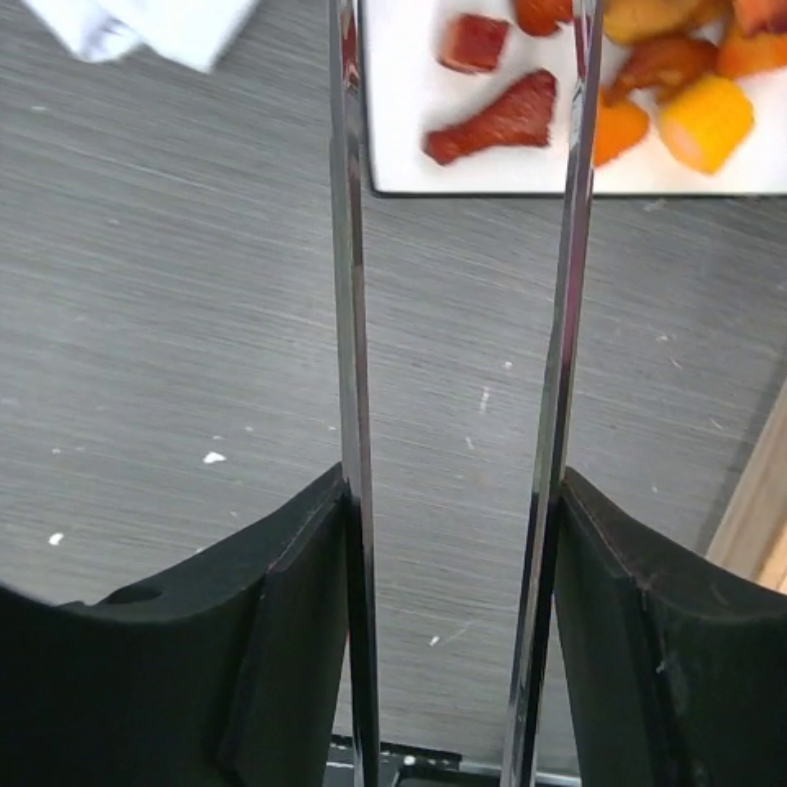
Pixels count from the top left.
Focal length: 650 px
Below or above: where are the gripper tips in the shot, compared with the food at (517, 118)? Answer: Below
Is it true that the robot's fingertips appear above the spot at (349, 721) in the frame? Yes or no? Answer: Yes
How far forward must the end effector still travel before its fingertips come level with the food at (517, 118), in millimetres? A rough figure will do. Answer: 190
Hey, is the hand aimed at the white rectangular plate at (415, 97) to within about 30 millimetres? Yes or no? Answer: Yes
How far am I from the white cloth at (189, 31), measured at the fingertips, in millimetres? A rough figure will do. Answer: 237
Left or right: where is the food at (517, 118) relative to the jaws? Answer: right
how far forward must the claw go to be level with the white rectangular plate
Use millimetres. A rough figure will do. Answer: 201
